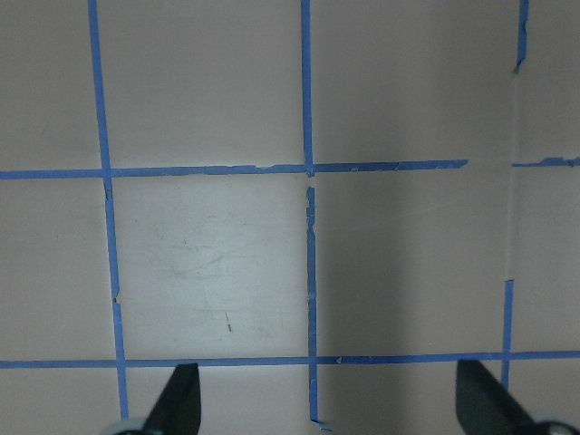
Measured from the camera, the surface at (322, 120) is 0.479 meters away.
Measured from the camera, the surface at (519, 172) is 0.487 meters away.
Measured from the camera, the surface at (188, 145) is 0.485 meters away.
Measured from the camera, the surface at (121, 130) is 0.483 meters away.
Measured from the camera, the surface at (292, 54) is 0.468 meters away.
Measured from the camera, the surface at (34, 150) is 0.486 meters away.
